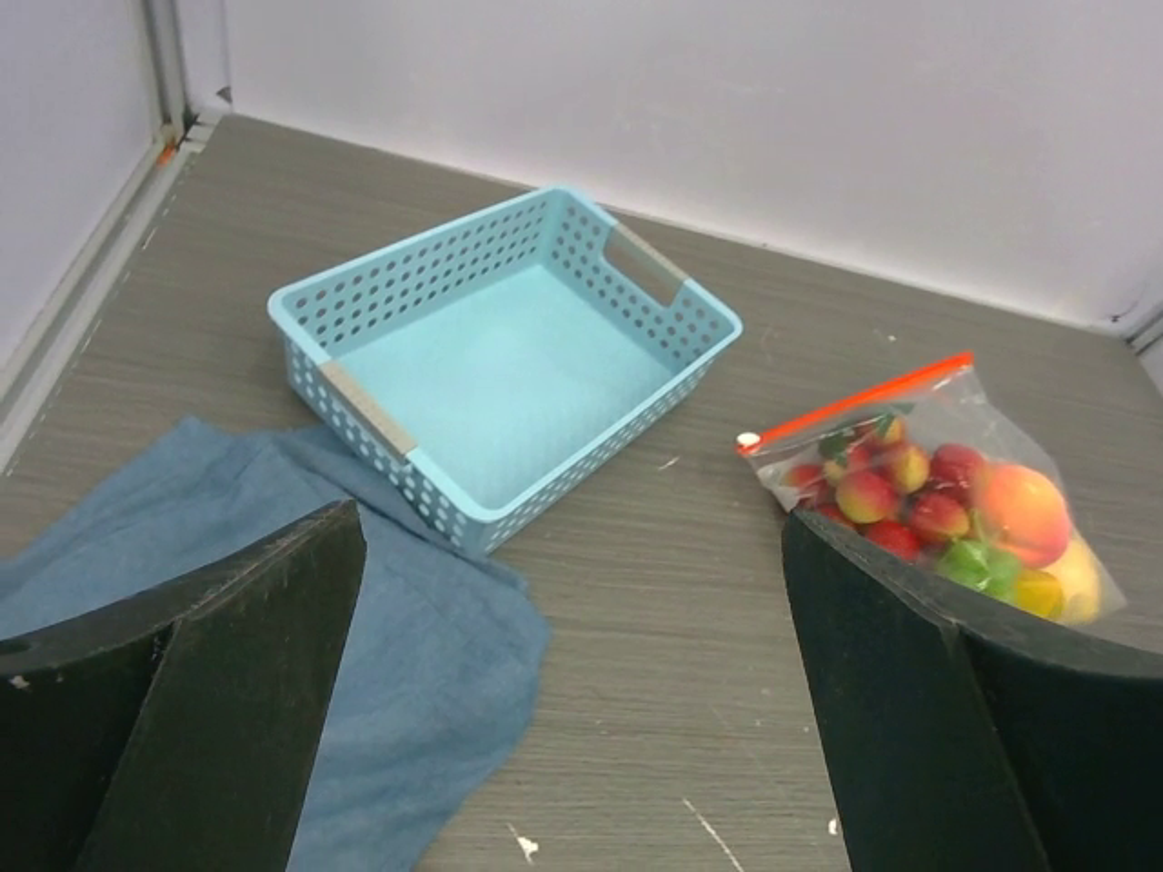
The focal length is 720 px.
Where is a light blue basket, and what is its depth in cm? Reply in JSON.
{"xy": [491, 353], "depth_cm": 57.7}
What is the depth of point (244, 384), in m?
0.496
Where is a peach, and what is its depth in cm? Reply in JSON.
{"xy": [1023, 513], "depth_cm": 48.2}
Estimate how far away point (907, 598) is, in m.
0.094
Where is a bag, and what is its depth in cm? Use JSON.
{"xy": [911, 462], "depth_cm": 49.1}
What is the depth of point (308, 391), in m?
0.465
